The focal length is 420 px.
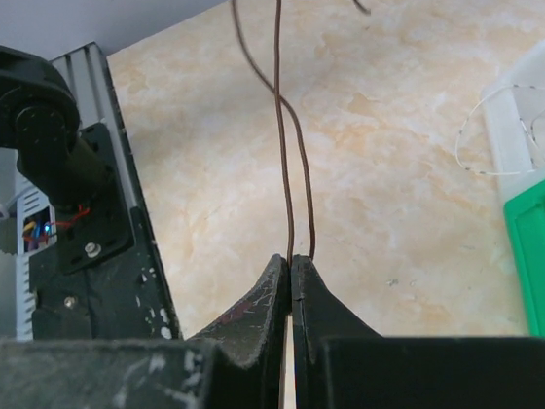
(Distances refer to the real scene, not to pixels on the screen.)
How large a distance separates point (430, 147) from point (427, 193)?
52 millimetres

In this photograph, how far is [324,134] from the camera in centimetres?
42.2

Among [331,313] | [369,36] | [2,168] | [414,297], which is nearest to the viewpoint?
[331,313]

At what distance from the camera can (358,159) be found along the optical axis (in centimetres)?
39.3

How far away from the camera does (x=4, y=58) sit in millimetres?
359

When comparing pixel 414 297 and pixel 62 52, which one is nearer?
pixel 414 297

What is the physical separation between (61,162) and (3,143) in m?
0.047

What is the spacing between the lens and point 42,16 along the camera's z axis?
618 millimetres

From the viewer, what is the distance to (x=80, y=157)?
413 mm

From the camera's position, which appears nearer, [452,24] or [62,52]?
[452,24]

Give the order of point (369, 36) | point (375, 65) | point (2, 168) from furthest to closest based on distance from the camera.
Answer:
1. point (2, 168)
2. point (369, 36)
3. point (375, 65)

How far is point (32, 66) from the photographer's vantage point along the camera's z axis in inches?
14.41

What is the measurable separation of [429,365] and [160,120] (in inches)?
20.15

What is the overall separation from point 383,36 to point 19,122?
384mm

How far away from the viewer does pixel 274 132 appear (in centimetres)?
44.5

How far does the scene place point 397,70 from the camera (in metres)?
0.448

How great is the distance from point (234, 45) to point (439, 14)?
0.260 metres

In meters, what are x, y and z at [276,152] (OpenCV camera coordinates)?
(0.005, -0.052, 0.427)

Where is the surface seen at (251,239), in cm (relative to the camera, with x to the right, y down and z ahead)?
(-1.8, 3.1, 37.5)

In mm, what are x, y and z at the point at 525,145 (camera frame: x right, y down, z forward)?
(188, -44, 298)

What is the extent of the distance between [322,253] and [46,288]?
0.256m

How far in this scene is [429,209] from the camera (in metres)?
0.341

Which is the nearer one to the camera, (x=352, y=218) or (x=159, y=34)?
(x=352, y=218)
